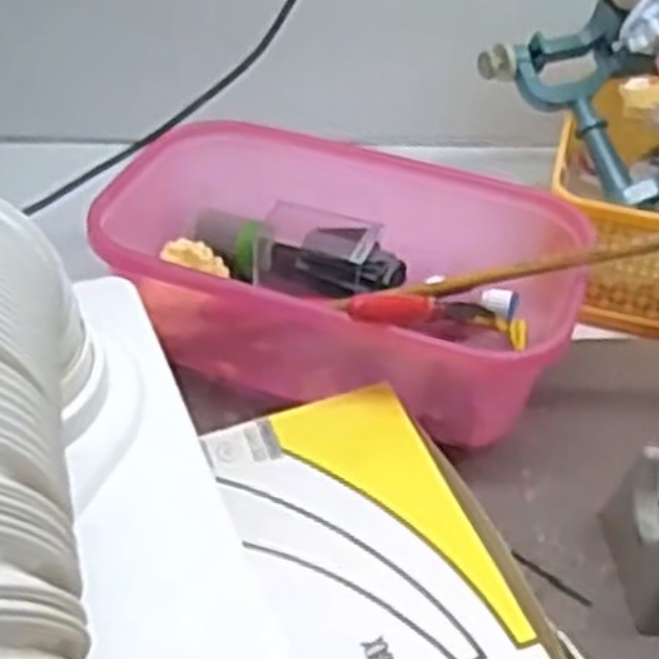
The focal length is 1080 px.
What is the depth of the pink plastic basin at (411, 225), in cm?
46.4
